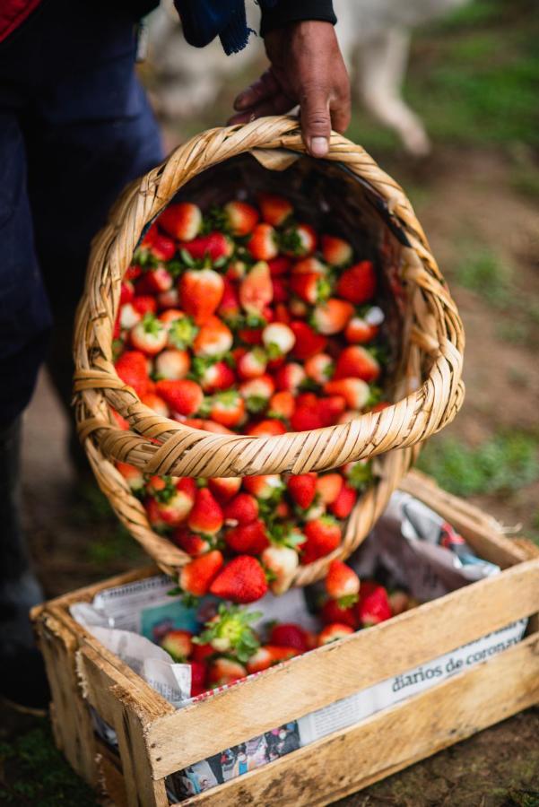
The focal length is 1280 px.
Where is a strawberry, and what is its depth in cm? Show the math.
Pixel: (240, 580)
Endpoints: (210, 590), (264, 574)
Apparent size = sqrt((264 - 210)**2 + (590 - 574)**2) = 56 px
Physical size ~ 4.7 cm
Distance from the camera = focal length * physical size / apparent size = 1280 * 4.7 / 56 = 107.4 cm
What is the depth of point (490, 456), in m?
1.56
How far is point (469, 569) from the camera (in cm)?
113.6
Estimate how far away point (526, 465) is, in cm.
153.9
